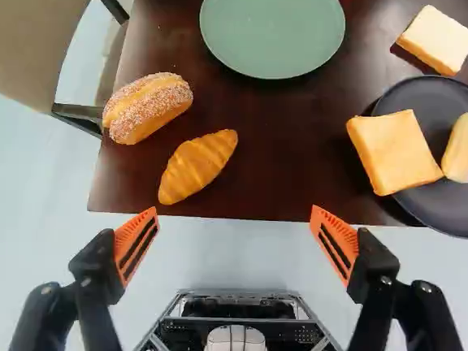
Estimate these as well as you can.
Next, the distance between the green plate located at <271, 23> and the dark plate located at <431, 103>. -> 29.7 cm.
What distance separates the table from the sugared roll? -> 18.5 cm.
Width across the croissant, please. -> 6.5 cm.
